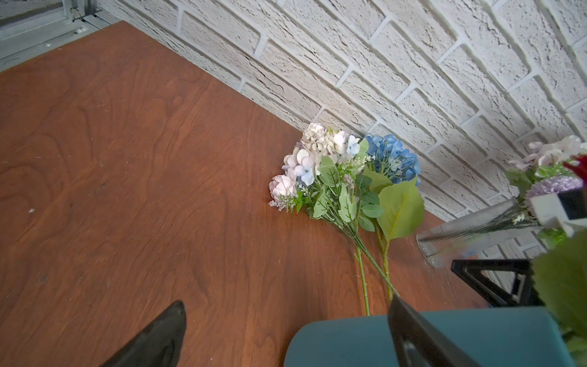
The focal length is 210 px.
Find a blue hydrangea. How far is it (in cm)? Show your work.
Location: (396, 162)
Edges: (374, 160), (416, 154)
Apparent size = sqrt((416 - 374)^2 + (160 - 154)^2) = 42 px
Physical size: about 10.0 cm
Depth = focal length * physical size / apparent size = 210 * 10.0 / 42 = 50.0 cm
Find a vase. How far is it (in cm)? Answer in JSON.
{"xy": [481, 230], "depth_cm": 42.3}
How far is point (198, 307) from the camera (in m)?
0.212
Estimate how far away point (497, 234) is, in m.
0.408
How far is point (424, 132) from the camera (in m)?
0.506
